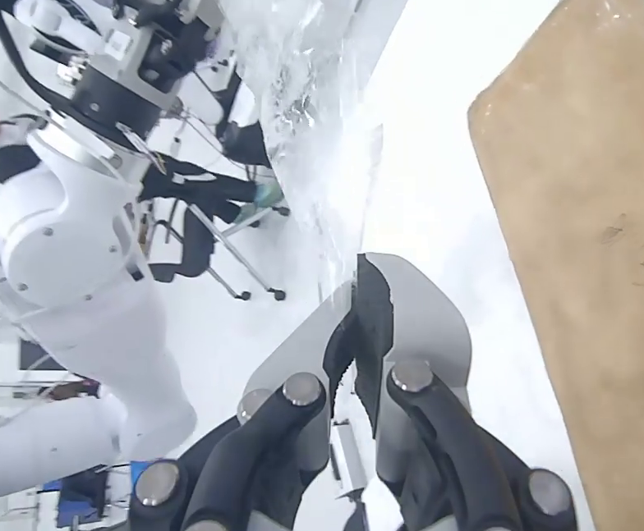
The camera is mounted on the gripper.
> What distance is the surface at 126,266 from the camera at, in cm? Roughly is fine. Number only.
33
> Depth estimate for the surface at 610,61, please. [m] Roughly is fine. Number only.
0.17
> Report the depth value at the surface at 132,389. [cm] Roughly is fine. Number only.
40
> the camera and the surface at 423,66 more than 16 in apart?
Yes
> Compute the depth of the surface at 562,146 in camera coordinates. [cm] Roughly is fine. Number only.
20
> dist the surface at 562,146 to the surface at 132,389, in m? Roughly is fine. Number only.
0.42
